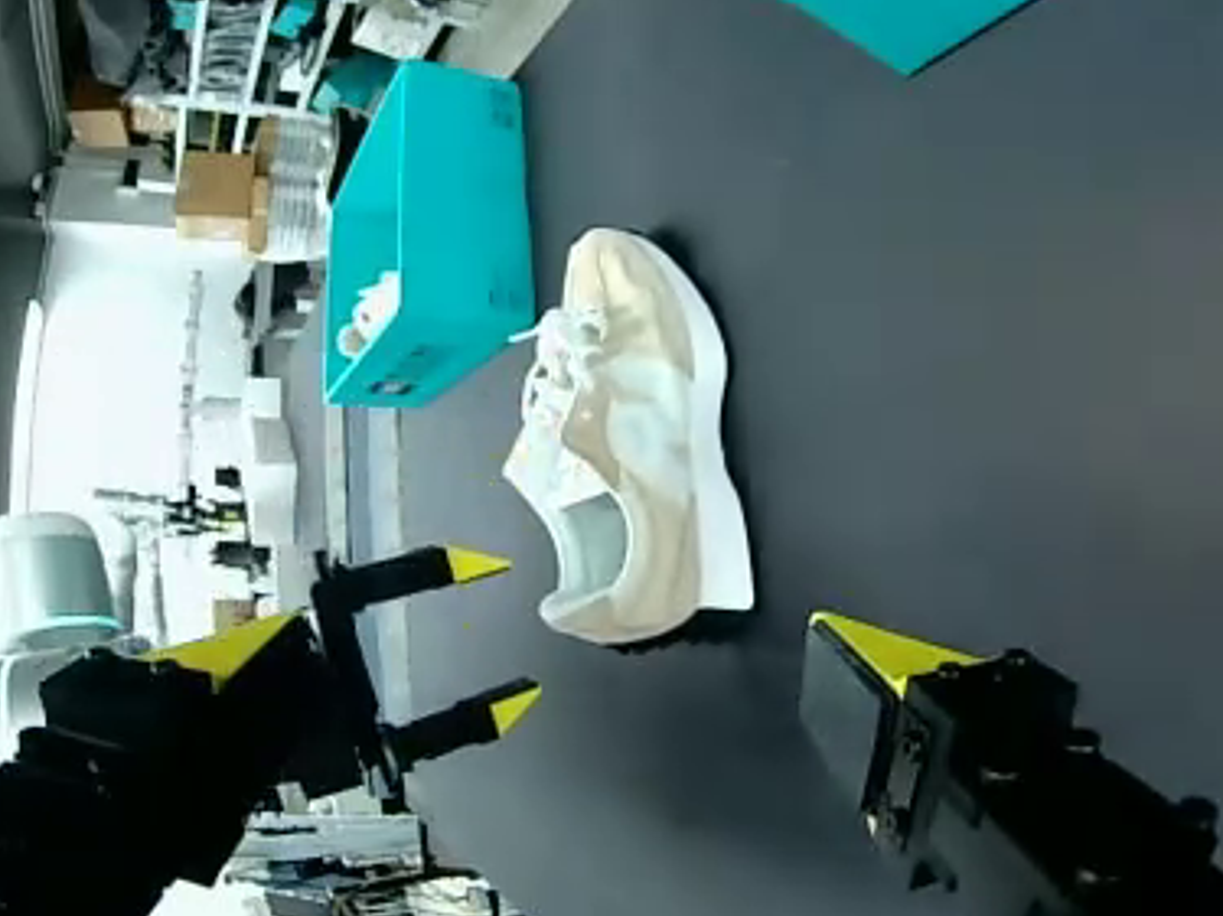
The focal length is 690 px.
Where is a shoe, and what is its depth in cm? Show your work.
Pixel: (621, 454)
Opposite edges: (513, 448), (717, 424)
Apparent span = sqrt((717 - 513)^2 + (448 - 424)^2) = 205 px
Real span: about 12.6 cm
Depth = focal length * real span / apparent span = 690 * 12.6 / 205 = 42.4 cm
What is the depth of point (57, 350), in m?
4.06
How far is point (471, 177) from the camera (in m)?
0.67
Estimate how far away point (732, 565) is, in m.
0.39
